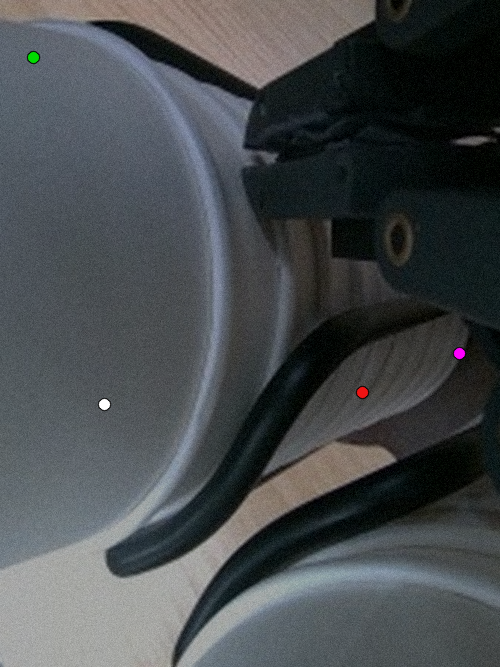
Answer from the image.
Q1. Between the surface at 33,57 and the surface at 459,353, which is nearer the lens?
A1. surface at 33,57

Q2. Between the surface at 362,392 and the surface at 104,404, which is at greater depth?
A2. surface at 362,392

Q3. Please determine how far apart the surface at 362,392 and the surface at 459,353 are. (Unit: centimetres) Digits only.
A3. 6.6

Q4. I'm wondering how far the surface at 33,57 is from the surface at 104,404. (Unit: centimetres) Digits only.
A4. 4.7

